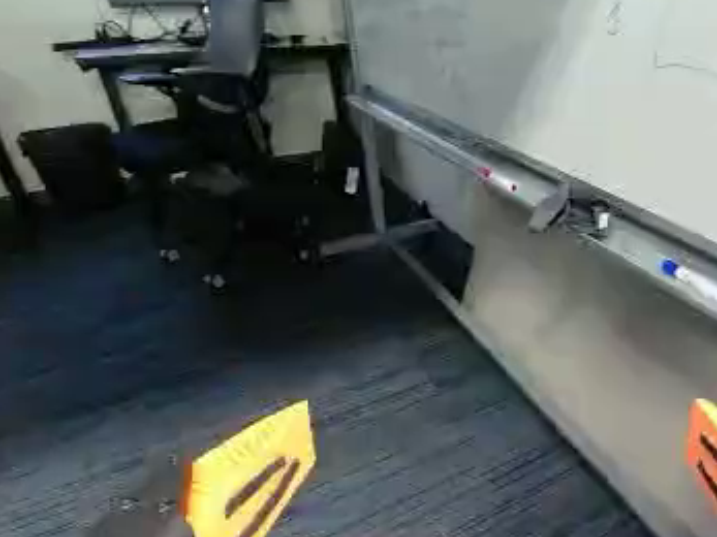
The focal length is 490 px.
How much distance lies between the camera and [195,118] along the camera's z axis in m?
2.26

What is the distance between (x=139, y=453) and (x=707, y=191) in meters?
1.44

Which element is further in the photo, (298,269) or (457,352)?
(298,269)

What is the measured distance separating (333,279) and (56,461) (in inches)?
40.38

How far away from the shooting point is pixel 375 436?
4.316 ft

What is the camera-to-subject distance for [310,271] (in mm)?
2180

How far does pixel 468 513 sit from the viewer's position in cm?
105.7

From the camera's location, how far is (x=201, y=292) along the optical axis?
6.995 ft

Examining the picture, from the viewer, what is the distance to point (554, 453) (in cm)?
114.8

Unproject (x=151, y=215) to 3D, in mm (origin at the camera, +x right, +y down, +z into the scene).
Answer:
(-1013, -258, 2893)

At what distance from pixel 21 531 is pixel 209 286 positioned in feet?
3.44

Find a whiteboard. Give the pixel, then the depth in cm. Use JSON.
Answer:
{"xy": [637, 17], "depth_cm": 63.2}

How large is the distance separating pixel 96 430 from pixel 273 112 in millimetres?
2288

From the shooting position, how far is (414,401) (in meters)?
1.41

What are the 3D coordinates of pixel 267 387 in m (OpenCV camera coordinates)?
(-0.262, 0.359, 1.569)

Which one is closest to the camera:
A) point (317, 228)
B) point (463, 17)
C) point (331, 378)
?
point (463, 17)

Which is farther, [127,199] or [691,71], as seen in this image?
[127,199]

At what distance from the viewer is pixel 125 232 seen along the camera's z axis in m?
2.75

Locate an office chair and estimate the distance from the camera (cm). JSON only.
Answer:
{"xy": [228, 54], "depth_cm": 208.6}
